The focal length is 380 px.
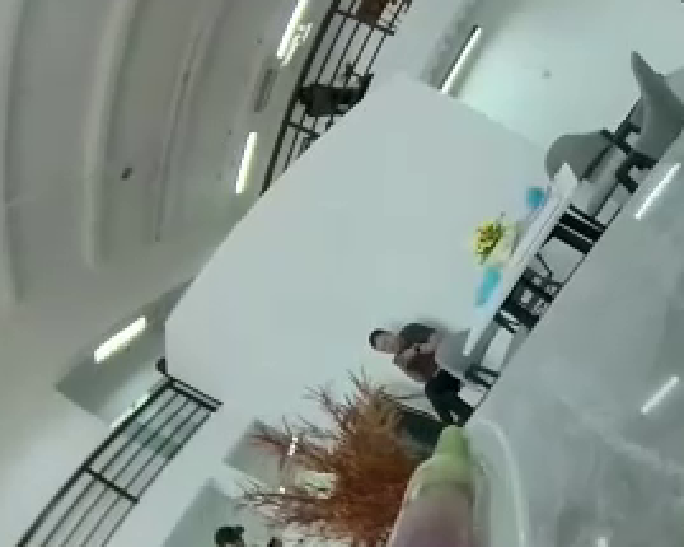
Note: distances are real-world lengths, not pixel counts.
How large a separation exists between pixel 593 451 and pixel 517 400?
250 mm

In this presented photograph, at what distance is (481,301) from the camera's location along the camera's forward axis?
1.49 m

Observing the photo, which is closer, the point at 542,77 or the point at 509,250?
the point at 509,250

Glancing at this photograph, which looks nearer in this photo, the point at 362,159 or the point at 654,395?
the point at 654,395

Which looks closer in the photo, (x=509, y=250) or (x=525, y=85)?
(x=509, y=250)

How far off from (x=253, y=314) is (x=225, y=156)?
3.40 meters

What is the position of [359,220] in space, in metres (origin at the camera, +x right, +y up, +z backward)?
(0.141, 0.446, -3.513)

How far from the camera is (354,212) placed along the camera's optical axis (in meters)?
3.52

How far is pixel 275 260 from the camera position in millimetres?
4000

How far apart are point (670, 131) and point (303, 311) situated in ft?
11.18

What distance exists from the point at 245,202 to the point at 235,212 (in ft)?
0.83

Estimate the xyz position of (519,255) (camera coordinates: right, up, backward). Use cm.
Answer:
(56.7, 8.5, -122.8)

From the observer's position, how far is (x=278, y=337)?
13.882 feet

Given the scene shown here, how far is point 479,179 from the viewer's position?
299.2cm

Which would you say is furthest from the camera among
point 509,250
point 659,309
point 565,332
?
point 509,250

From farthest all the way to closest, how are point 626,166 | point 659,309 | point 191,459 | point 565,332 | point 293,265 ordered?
point 191,459
point 293,265
point 626,166
point 565,332
point 659,309

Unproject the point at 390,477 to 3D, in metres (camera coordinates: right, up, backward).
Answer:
(0.039, -0.212, -0.380)

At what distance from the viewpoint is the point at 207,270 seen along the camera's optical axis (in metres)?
4.45

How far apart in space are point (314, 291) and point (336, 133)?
137.7cm

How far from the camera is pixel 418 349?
3.22m

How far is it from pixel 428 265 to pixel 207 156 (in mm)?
4899

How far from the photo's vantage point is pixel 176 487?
417.8cm

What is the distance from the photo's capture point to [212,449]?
4.66 meters
